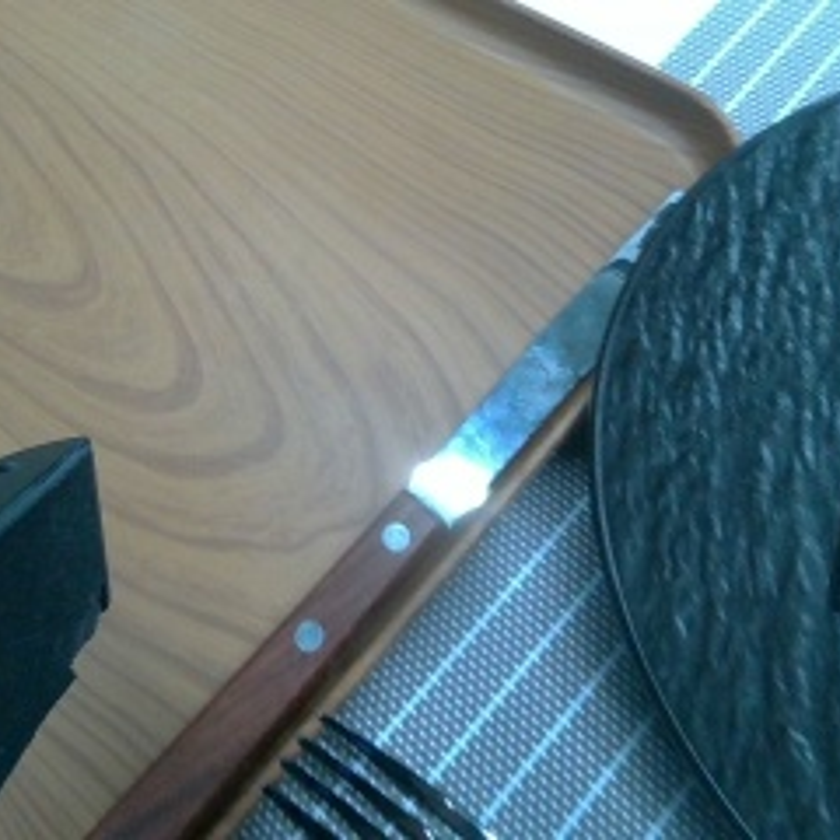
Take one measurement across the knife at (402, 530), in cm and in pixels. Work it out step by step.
Actual size ≈ 1.4 cm
Edges: (382, 512), (431, 556)
Apparent size = √((431 - 382)² + (556 - 512)²) = 66 px
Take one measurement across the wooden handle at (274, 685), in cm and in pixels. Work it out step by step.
Actual size ≈ 1.6 cm
Edges: (248, 662), (306, 713)
Apparent size = √((306 - 248)² + (713 - 662)²) = 77 px
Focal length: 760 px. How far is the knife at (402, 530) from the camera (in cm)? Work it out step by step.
Depth = focal length · actual size / apparent size = 760 · 1.4 / 66 = 16.1 cm
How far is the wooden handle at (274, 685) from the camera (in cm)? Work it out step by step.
Depth = focal length · actual size / apparent size = 760 · 1.6 / 77 = 15.8 cm
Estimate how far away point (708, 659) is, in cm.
14.0
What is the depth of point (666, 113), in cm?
20.4
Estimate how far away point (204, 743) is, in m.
0.151
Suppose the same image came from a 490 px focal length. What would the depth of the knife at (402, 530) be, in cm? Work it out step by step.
Depth = focal length · actual size / apparent size = 490 · 1.4 / 66 = 10.4 cm
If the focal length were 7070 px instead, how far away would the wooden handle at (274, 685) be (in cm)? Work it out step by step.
Depth = focal length · actual size / apparent size = 7070 · 1.6 / 77 = 146.9 cm
